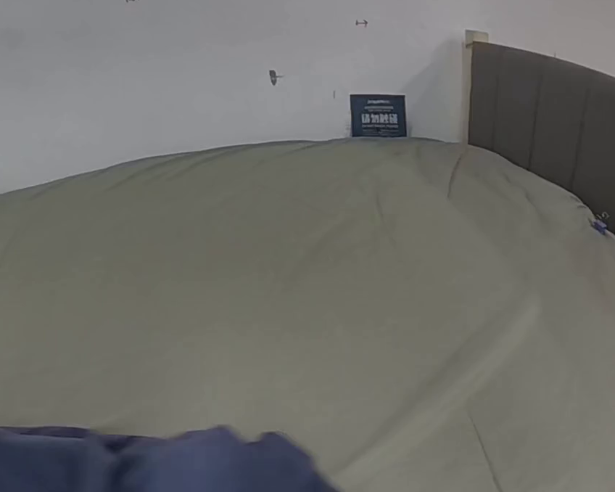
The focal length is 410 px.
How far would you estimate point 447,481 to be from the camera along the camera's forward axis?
0.306 m

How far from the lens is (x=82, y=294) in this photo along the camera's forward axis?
1.656 feet

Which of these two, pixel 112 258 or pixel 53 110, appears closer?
pixel 112 258

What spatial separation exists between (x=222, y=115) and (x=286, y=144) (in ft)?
0.668

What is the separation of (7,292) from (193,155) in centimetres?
66.4

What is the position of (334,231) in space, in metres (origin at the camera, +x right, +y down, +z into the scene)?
(0.043, -0.024, 0.665)

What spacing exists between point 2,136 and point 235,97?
2.330ft

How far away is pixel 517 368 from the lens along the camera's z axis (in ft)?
1.395

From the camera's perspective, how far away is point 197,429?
33.0 cm

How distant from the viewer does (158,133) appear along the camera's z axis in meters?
1.144

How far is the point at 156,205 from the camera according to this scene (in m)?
0.774

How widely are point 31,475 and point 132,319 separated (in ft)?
0.888

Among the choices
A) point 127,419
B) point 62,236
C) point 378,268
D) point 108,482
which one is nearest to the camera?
point 108,482

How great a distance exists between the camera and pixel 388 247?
0.623 metres

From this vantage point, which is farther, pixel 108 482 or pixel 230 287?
pixel 230 287

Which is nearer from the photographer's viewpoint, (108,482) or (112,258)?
(108,482)

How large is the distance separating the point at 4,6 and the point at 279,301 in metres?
1.137

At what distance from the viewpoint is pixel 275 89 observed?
1178mm

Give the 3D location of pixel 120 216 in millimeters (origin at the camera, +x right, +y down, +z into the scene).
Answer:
(-348, -67, 735)

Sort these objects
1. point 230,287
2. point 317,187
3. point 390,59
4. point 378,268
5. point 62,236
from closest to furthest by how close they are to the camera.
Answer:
point 230,287, point 378,268, point 62,236, point 317,187, point 390,59

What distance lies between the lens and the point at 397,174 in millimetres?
901

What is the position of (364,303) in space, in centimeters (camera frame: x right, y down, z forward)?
(7.0, 6.7, 50.6)

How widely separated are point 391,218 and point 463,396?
1.224 feet
